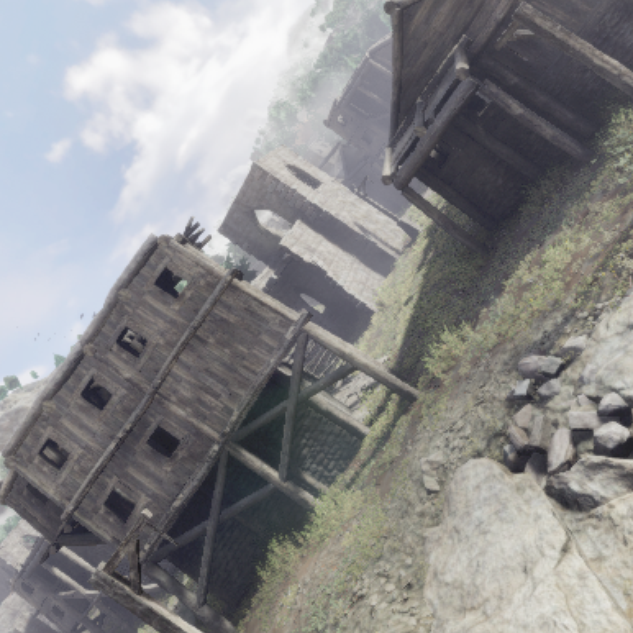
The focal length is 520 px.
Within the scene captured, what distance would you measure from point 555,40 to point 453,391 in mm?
9073

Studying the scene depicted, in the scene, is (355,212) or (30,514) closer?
(30,514)

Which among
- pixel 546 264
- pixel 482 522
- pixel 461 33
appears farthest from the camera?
pixel 461 33

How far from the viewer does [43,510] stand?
63.0ft

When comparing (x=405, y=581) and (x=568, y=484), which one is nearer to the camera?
(x=568, y=484)

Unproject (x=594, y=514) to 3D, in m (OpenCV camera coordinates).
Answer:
(4.31, 3.05, 8.84)

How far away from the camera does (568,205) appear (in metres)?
15.4

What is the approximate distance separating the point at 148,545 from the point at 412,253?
74.1ft

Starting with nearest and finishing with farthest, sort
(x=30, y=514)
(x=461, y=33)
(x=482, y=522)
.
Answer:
(x=482, y=522) < (x=461, y=33) < (x=30, y=514)

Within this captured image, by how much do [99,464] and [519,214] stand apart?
16840mm

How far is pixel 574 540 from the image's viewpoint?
8.68m

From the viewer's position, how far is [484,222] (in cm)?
2097

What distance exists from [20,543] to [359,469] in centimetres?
6328

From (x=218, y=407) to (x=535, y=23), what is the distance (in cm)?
1367

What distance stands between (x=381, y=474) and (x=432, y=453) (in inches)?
107

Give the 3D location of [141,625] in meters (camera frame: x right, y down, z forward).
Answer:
(-12.49, 21.67, 38.04)

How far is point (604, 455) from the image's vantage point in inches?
370

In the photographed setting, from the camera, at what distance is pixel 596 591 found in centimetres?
727

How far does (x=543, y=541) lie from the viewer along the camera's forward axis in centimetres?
837

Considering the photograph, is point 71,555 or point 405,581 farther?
point 71,555

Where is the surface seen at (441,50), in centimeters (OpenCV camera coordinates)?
(434, -938, 1807)

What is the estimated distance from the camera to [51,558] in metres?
39.8

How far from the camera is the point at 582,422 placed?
32.4 feet
